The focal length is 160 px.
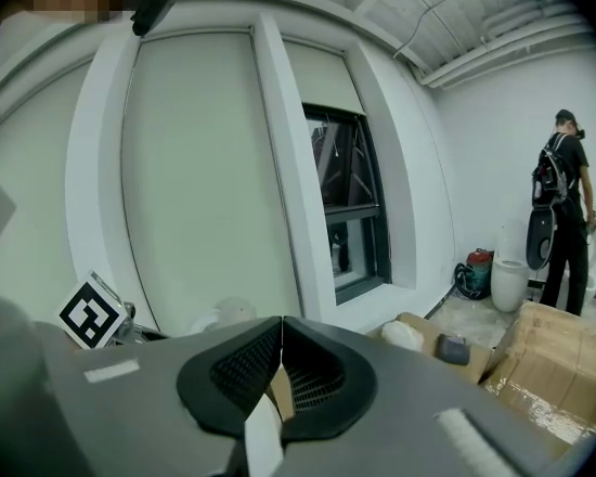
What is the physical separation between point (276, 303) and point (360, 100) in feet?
5.421

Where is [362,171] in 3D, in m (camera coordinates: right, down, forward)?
(0.545, -0.557, 1.287)

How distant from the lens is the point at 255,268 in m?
0.782

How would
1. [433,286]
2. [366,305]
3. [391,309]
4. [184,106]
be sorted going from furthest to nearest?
1. [433,286]
2. [366,305]
3. [391,309]
4. [184,106]

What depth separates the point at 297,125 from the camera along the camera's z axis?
2.124ft

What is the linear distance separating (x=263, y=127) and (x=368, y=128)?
892 millimetres

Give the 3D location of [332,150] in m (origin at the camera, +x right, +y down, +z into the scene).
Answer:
(0.277, -0.699, 1.207)

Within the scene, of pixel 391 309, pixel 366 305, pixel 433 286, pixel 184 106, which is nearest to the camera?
pixel 184 106

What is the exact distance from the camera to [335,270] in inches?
53.02

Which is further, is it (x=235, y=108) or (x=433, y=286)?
(x=433, y=286)

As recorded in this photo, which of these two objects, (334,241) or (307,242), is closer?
(307,242)

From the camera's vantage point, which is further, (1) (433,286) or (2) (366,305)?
(1) (433,286)

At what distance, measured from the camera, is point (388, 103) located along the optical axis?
944mm

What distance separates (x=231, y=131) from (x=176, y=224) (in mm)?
534

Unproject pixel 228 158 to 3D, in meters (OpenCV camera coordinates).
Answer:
(-0.333, -0.389, 0.708)

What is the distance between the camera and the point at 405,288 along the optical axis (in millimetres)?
1158

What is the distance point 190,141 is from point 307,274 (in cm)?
86.8

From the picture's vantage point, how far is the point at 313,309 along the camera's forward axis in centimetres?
79.1

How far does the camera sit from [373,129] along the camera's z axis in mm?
1111

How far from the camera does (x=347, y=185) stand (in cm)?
132.3

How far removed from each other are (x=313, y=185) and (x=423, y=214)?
975 mm

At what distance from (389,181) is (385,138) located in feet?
1.082

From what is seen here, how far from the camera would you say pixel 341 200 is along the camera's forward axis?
1305 mm
